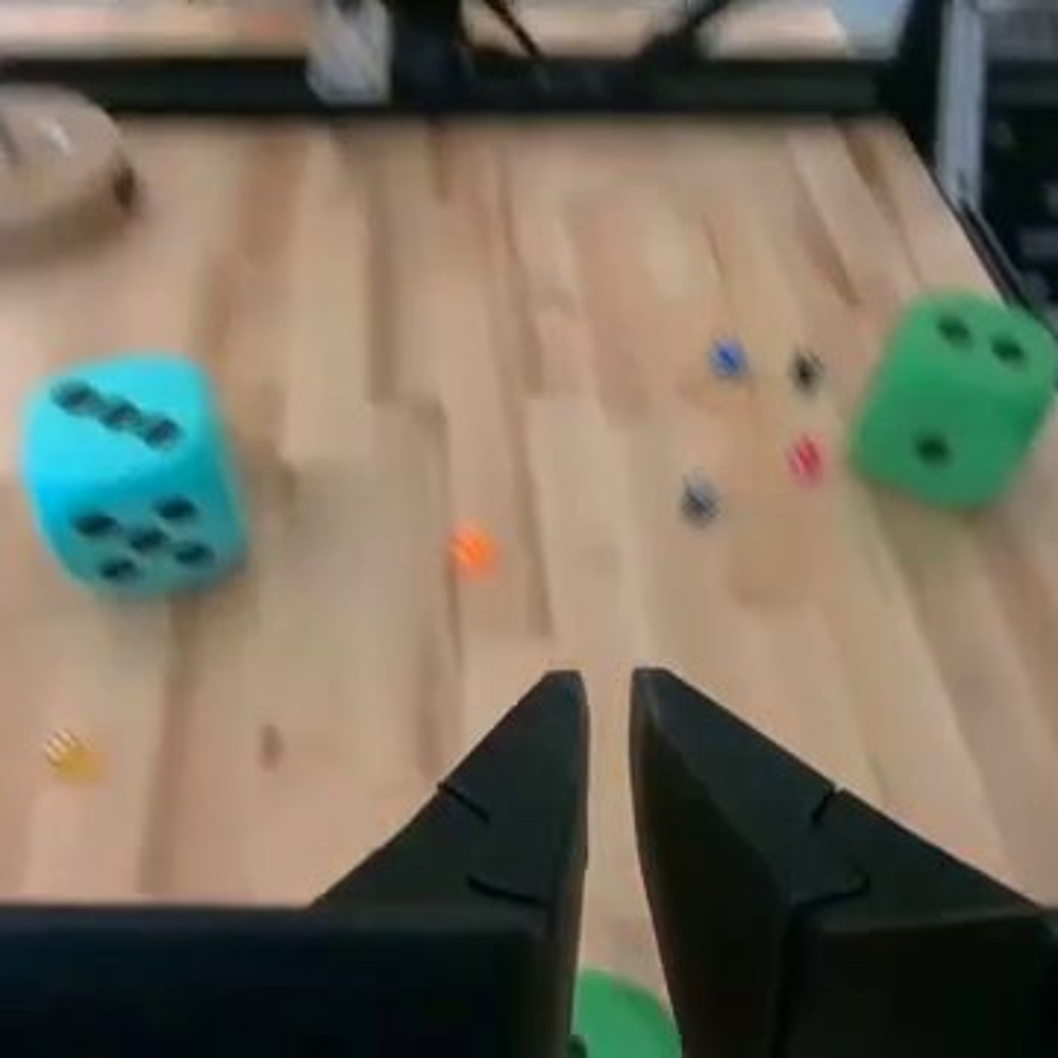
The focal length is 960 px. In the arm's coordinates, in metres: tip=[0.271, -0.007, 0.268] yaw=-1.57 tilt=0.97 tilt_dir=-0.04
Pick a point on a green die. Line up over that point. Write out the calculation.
Green die: at (965, 383)
Spot straight below the gripper: (515, 1050)
Offset right in the picture: about 0.211 m
Offset up in the picture: about 0.274 m
Picture right, in the arm's axes = (cos(yaw), sin(yaw)) = (cos(-1.57), sin(-1.57)) = (0.001, -1.000)
Picture up, in the arm's axes = (-sin(yaw), cos(yaw)) = (1.000, 0.001)
Move = offset right * picture right + offset up * picture up = 0.211 * (0.001, -1.000) + 0.274 * (1.000, 0.001) = (0.274, -0.211) m
Goal = tip + move = (0.271, -0.007) + (0.274, -0.211) = (0.545, -0.218) m
Distance to move = sqrt(0.274^2 + (-0.211)^2) = 0.346 m
Lined up before moving (within 0.02 m)? 0.346 >= 0.02, so no
